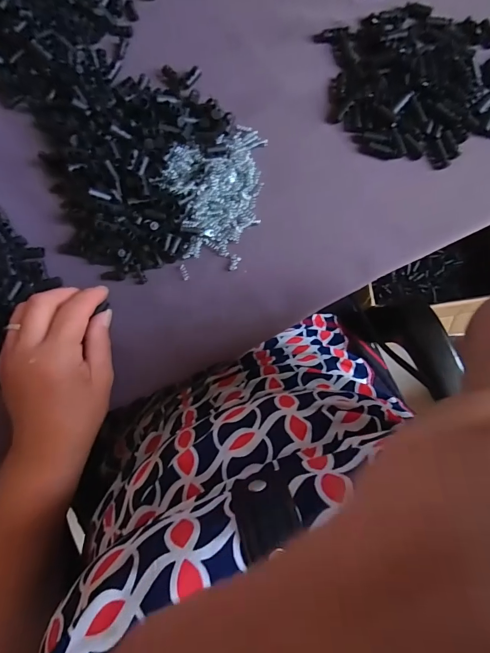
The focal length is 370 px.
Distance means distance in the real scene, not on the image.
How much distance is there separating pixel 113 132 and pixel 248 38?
0.516ft

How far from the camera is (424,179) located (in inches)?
12.80

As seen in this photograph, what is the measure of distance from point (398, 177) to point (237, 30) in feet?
0.655

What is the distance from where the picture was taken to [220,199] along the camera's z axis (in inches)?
12.37

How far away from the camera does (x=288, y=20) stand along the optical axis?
1.112 ft

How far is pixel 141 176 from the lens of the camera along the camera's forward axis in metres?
0.305

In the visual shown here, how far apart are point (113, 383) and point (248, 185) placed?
0.201 m

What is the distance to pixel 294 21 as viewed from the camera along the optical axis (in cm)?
33.9

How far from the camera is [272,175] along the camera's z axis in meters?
0.323

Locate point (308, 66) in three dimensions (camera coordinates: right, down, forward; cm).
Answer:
(5.7, -23.6, 33.4)

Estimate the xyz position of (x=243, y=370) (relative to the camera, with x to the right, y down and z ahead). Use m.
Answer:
(-0.001, 0.040, 0.335)

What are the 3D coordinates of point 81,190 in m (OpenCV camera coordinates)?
(-0.135, -0.113, 0.304)

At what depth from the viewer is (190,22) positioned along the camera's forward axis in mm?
338

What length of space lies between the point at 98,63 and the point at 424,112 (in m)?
0.291

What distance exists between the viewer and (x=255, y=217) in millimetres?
320

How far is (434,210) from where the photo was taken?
324 millimetres

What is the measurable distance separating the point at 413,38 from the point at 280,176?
0.556 ft

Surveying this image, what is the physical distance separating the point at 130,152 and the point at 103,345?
0.526ft
